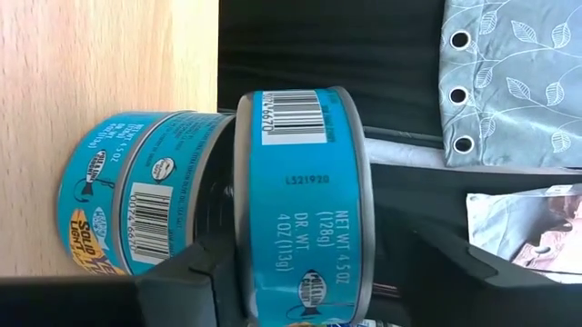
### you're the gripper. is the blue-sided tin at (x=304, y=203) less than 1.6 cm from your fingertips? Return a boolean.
False

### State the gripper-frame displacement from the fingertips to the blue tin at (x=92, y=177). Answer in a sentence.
The fingertips need to go 8.4 cm left, 1.4 cm up and 0.3 cm forward.

